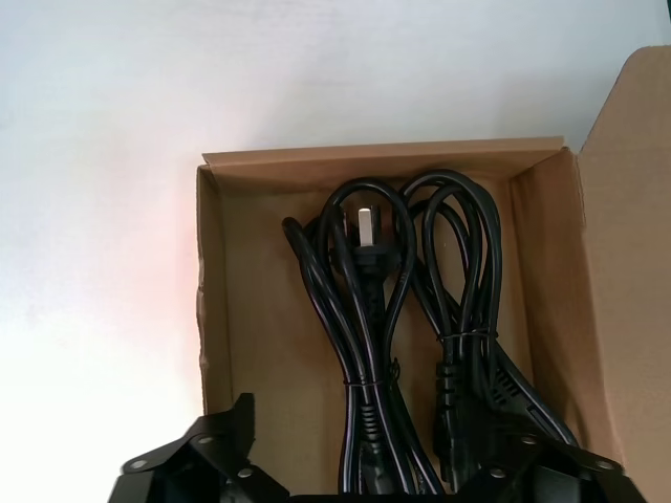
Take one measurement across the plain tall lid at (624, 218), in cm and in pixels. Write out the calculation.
Actual size: about 18.5 cm
Edges: (624, 64), (624, 463)
Size in pixels = 463 - 64 = 399 px
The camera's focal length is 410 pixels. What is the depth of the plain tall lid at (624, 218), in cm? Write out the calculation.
Depth = focal length * actual size / size in pixels = 410 * 18.5 / 399 = 19.0 cm
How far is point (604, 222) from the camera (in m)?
0.192
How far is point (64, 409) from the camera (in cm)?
20.7
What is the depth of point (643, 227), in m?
0.191
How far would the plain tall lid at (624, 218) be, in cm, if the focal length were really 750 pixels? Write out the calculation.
Depth = focal length * actual size / size in pixels = 750 * 18.5 / 399 = 34.8 cm
